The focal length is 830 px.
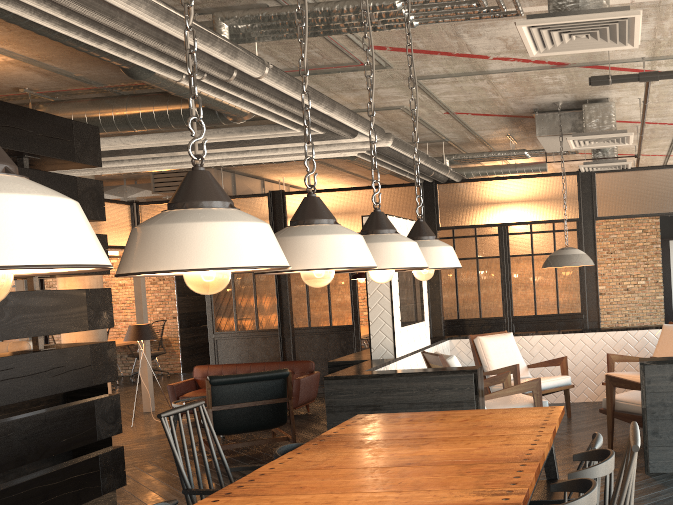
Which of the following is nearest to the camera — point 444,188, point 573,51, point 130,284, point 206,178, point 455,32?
point 206,178

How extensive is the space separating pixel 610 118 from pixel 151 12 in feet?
15.7

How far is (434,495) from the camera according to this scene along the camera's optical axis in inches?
108

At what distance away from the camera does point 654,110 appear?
8.08m

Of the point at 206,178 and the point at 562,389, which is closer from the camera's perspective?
the point at 206,178

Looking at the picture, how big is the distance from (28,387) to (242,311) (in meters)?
6.76

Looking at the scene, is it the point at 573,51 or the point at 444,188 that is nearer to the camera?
the point at 573,51

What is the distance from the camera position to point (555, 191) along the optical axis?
9977 mm

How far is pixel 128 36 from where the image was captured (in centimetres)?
442

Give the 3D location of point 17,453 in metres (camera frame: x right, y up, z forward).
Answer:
(-1.86, -1.23, 5.58)

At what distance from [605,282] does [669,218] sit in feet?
10.4

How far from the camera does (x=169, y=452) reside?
335 inches

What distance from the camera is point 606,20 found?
3966 mm

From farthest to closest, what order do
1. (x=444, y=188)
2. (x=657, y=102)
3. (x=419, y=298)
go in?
1. (x=444, y=188)
2. (x=419, y=298)
3. (x=657, y=102)

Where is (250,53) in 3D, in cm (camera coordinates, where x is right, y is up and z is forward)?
(-43, 106, 481)

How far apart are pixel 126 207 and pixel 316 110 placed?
5.99 m

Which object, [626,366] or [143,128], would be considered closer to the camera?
[143,128]

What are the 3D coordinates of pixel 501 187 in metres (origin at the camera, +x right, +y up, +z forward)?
(2.02, 0.82, 10.20)

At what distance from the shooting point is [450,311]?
11.5 metres

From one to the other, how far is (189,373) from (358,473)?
45.7ft

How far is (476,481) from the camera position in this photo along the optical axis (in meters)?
2.86

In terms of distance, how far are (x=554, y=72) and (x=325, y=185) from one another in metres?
7.50

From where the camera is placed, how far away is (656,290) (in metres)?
14.0
